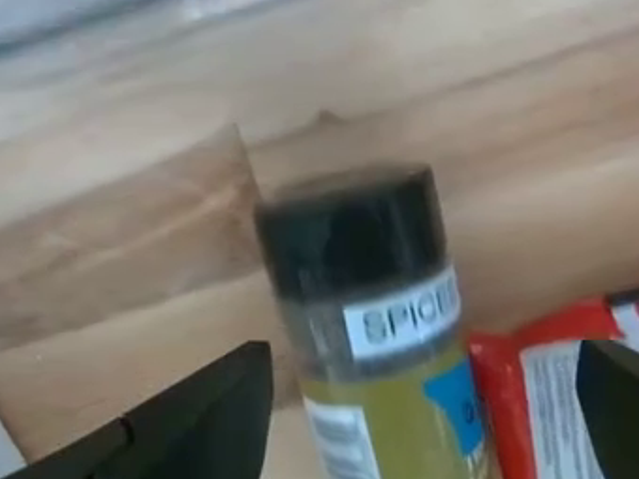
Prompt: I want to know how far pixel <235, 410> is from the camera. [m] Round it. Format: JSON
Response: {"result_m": 0.08}

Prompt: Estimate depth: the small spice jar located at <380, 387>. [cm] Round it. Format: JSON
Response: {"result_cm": 14}

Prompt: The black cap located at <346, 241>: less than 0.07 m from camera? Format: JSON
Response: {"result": false}

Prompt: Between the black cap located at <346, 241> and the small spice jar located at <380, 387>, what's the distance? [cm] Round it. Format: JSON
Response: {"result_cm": 3}

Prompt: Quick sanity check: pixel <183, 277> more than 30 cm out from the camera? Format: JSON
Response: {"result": false}

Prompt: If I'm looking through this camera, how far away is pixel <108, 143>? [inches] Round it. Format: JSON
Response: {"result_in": 7}

